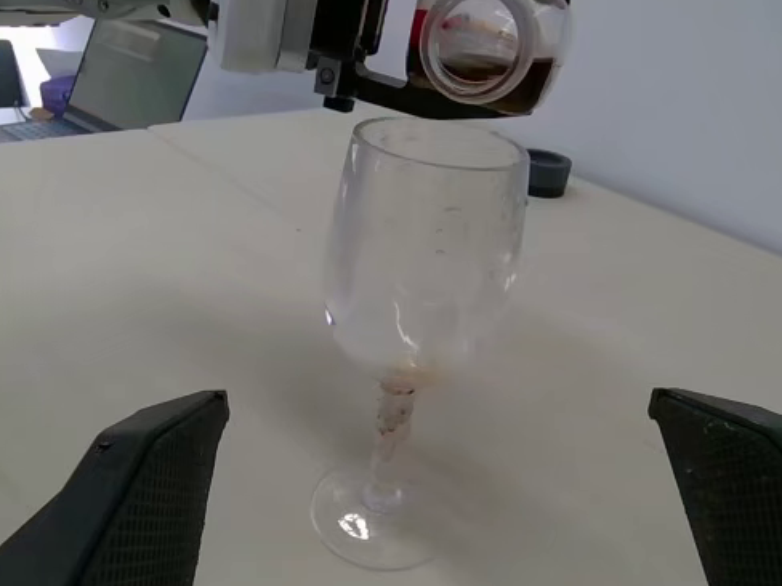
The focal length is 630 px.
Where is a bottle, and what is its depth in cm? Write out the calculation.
Location: (489, 34)
Opposite edges: (416, 15), (565, 53)
Size in pixels = sqrt((565 - 416)^2 + (53 - 15)^2) = 154 px
Real size ≈ 5.3 cm
Distance from the camera = focal length * real size / size in pixels = 630 * 5.3 / 154 = 21.7 cm
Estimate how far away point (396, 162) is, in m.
0.180
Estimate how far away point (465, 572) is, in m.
0.274
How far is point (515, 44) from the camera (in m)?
0.205
